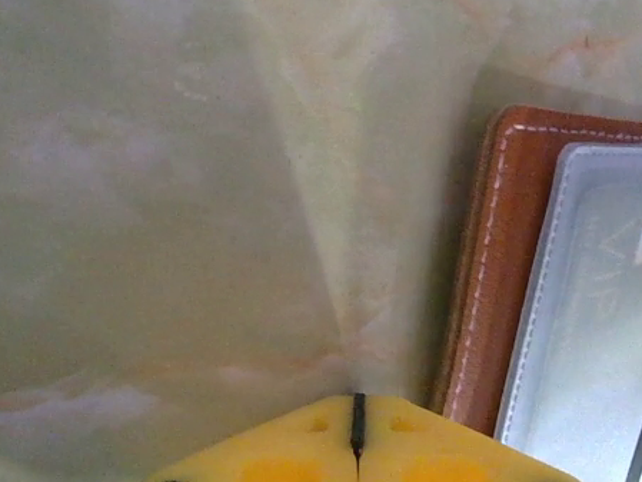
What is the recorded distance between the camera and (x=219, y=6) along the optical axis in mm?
64

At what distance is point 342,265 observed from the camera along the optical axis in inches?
3.34

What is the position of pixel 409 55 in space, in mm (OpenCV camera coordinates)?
(13, -27, 79)

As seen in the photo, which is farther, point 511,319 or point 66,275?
point 511,319

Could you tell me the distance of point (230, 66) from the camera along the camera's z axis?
67 mm

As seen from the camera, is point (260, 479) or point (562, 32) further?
point (562, 32)

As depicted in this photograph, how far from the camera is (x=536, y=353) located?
9.8 centimetres

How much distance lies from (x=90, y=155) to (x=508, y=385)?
0.253ft

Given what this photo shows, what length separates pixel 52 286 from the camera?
6.5 centimetres

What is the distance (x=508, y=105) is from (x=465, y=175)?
1.4cm

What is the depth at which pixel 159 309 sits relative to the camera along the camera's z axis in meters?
0.072

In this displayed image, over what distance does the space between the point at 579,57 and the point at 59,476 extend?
0.340ft

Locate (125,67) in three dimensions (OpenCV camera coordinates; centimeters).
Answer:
(-2.1, -1.9, 6.1)

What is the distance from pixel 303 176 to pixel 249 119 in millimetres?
11

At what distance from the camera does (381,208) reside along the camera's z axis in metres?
0.085

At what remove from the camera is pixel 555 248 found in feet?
0.298

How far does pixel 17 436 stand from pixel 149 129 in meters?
0.039

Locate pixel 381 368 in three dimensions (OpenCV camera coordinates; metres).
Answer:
(0.010, 0.021, 0.096)

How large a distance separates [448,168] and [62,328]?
0.059m

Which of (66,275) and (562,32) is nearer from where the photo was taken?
(66,275)

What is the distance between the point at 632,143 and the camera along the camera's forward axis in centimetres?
9.8
